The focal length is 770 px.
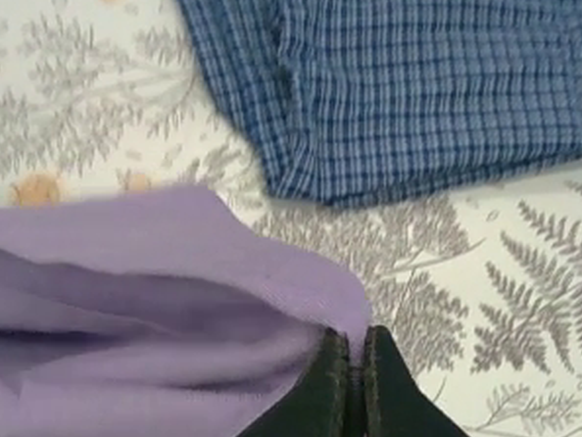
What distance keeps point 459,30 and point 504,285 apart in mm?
126

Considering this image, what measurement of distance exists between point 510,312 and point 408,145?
9.7 centimetres

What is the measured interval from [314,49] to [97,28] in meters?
0.104

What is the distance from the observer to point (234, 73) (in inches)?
14.50

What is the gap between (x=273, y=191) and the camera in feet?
1.181

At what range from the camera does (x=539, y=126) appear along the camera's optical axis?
1.176 ft

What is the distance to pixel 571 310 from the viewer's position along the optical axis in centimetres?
37.4

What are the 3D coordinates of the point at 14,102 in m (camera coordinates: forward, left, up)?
(0.365, 0.125, 0.052)

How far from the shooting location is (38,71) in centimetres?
36.9

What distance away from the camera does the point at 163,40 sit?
379 mm

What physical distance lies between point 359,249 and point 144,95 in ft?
0.411

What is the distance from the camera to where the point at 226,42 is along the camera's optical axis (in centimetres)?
37.2

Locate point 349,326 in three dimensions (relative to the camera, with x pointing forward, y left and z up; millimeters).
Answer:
(149, -12, -21)

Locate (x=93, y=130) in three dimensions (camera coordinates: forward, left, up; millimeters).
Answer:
(366, 90, 40)

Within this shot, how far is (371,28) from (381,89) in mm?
29

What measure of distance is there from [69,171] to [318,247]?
0.119 meters

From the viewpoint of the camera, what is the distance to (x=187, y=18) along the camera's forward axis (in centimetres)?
37.4

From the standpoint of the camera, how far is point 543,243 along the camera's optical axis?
0.380 m
